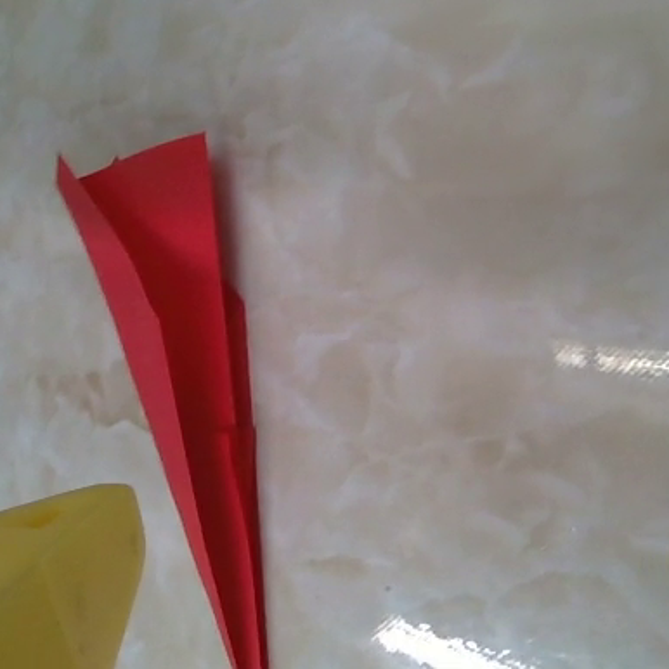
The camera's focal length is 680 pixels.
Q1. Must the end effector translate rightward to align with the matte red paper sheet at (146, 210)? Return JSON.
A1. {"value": false}

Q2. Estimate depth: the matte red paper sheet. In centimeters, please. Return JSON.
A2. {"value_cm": 22.2}

